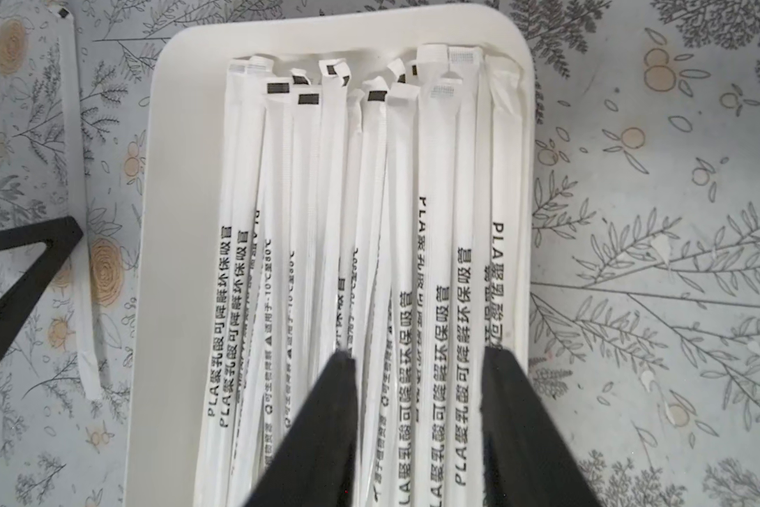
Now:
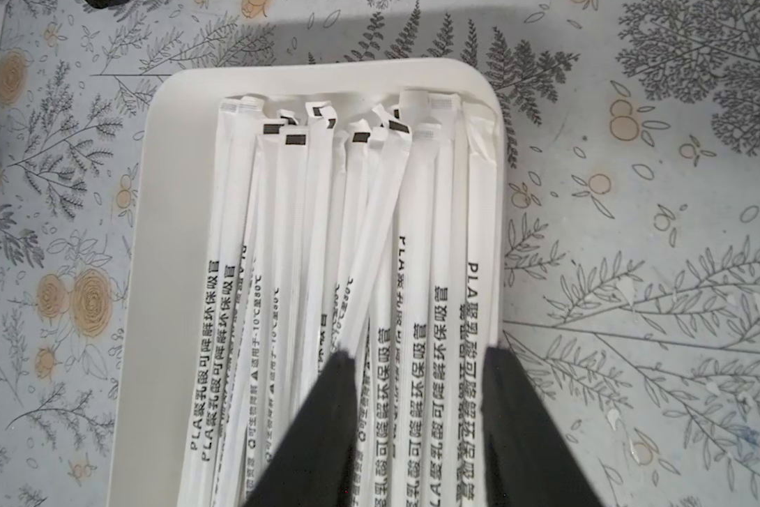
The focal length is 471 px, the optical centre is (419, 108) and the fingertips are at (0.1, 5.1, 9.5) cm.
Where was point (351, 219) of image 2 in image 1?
[368, 180]
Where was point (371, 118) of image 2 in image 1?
[388, 75]
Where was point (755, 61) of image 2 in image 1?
out of view
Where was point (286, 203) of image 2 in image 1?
[299, 165]
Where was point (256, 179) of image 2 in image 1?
[267, 142]
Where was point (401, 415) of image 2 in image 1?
[425, 380]
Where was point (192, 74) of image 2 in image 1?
[198, 32]
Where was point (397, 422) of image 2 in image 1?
[420, 387]
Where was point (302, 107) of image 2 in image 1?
[314, 65]
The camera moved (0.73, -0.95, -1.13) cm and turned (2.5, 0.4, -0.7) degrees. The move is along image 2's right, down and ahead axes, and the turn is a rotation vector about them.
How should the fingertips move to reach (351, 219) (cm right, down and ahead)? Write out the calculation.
Same point in image 1: (368, 180)
Lens distortion: small, but non-square pixels can throw off triangulation
Depth ≈ 23.2 cm
Right of the camera ≈ -3.4 cm
Down from the camera ≈ 5.1 cm
From the fingertips = (right, down, depth) - fingertips = (-3.4, 5.1, 23.2) - (0.1, 5.1, 9.5) = (-3.5, 0.0, 13.7) cm
Between the fingers? no
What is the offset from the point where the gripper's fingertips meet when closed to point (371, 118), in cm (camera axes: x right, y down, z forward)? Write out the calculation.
Same point in image 1: (388, 75)
Lens distortion: small, but non-square pixels can throw off triangulation
Depth ≈ 23.2 cm
Right of the camera = (x - centre x) · depth / focal length = (371 - 419) · 23.2 / 471 = -2.4 cm
Down from the camera = (y - centre y) · depth / focal length = (118 - 108) · 23.2 / 471 = 0.5 cm
From the fingertips = (right, down, depth) - fingertips = (-2.4, 0.5, 23.2) - (0.1, 5.1, 9.5) = (-2.5, -4.6, 13.7) cm
Between the fingers? no
